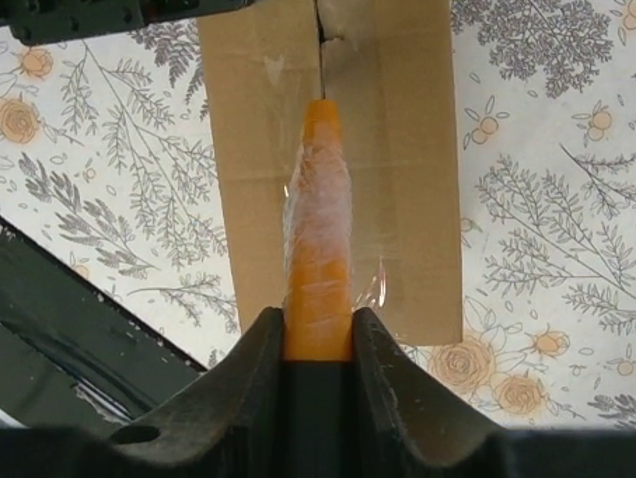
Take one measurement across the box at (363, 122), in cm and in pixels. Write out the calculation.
Real size ≈ 9.6 cm
Edge pixels: (212, 131), (455, 118)
Size in pixels = √((455 - 212)² + (131 - 118)²) = 243 px
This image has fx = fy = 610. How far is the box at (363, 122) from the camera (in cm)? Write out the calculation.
Depth = focal length × real size / size in pixels = 610 × 9.6 / 243 = 24.1 cm
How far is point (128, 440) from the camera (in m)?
0.071
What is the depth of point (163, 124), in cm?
36.8
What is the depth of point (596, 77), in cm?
32.9
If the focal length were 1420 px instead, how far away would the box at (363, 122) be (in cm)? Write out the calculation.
Depth = focal length × real size / size in pixels = 1420 × 9.6 / 243 = 56.1 cm
